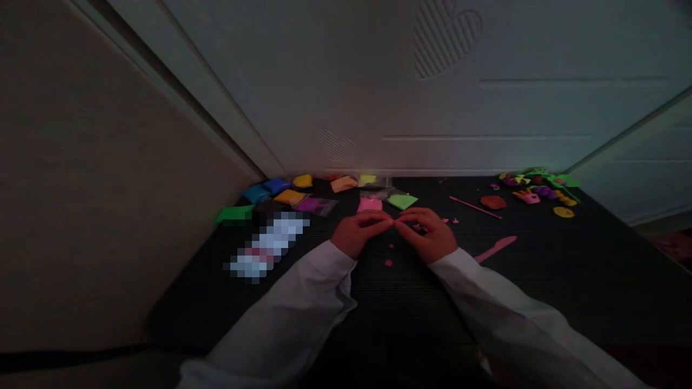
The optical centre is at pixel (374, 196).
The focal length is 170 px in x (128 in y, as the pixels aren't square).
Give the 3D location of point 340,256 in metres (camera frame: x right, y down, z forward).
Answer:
(-0.045, 0.105, 0.226)

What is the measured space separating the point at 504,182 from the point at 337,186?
39.6 cm

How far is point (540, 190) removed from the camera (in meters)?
0.380

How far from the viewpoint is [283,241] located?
305 millimetres

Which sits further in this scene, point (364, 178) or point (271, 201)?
point (364, 178)

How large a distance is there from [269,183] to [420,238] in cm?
37.3

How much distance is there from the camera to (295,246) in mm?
301

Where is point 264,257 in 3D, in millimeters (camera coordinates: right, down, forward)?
(-193, 142, 299)

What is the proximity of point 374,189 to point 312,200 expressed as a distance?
0.458 ft

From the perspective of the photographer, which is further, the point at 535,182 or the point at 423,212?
the point at 535,182

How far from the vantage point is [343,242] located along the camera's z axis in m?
0.234

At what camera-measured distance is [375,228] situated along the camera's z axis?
24.2 cm

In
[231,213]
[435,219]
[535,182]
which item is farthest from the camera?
[535,182]

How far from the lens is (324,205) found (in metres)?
0.355

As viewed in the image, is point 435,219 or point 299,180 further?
point 299,180

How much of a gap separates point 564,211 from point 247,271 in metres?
0.612

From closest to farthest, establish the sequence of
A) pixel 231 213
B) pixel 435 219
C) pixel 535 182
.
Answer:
pixel 435 219, pixel 231 213, pixel 535 182

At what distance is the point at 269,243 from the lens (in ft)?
1.002

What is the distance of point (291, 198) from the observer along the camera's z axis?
366 millimetres

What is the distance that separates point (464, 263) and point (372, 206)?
20.0 centimetres

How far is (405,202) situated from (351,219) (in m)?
0.150

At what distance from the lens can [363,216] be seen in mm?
257

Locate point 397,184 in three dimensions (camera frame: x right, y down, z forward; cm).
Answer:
(5.6, -3.7, 41.3)
